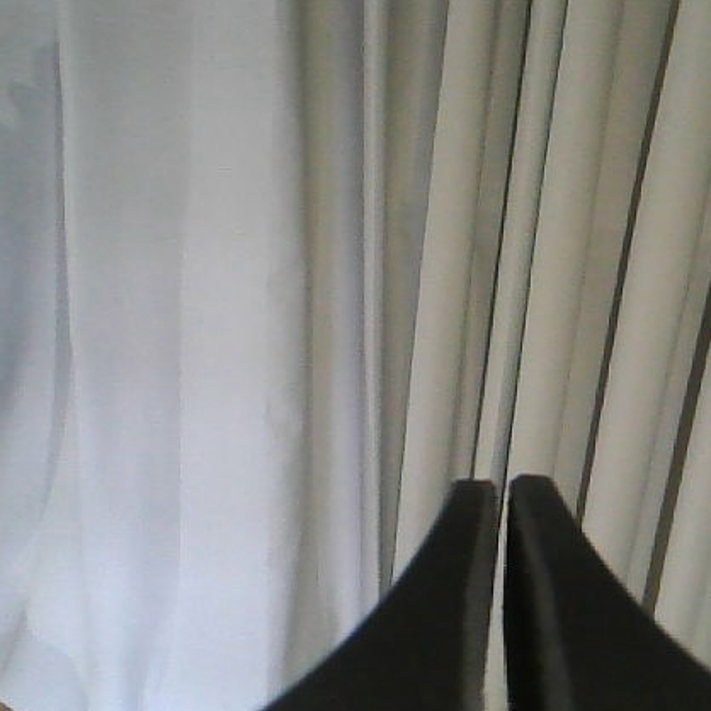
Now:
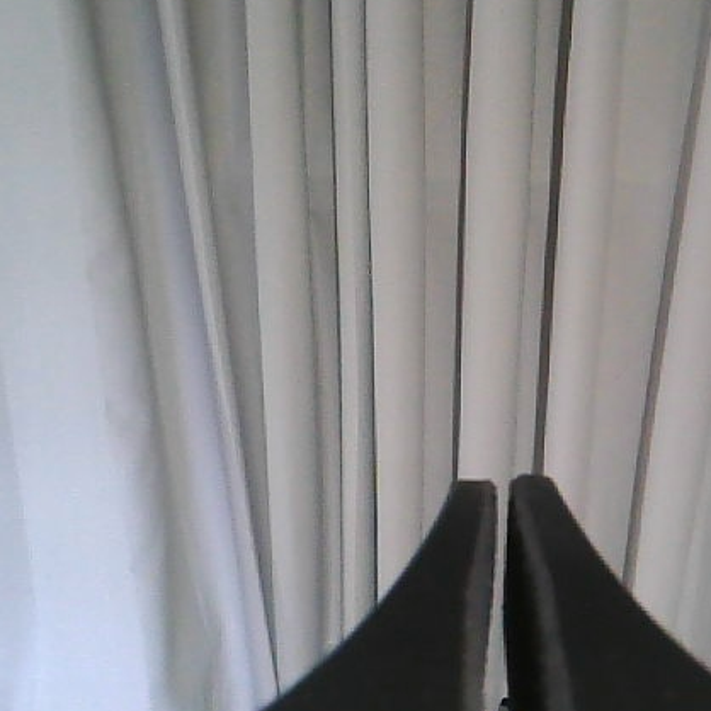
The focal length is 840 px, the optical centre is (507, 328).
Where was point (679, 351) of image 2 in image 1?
out of view
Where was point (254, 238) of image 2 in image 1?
[419, 265]
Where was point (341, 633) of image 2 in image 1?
hidden
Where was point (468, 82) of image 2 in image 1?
[649, 136]
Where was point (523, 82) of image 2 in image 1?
[706, 143]
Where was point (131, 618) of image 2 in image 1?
[261, 607]
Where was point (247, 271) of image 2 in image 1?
[408, 294]
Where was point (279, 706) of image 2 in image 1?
on the gripper
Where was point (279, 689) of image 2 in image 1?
hidden
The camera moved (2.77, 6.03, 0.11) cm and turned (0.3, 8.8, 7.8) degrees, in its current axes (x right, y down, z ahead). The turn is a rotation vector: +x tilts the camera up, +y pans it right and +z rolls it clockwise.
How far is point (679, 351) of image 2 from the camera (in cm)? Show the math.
Match in image 1: out of view, so can't triangulate
Estimated depth: about 102.5 cm
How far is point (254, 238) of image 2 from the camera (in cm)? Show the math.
Match in image 1: (419, 265)
Lens distortion: small
With the camera's turn undone = (419, 265) rotated by (-0.3, -8.8, -7.8) degrees = (278, 289)
Parallax in y = 289 - 238 = 51 px
Pixels from centre = 289 - 328 = -39 px
Depth = (focal length * move down - pixels from centre * move ahead) / parallax = (840 * 6.03 - (-39) * 0.11) / 51 = (5065.2 - (-4.29)) / 51 = 5069.49 / 51 = 99.4 cm
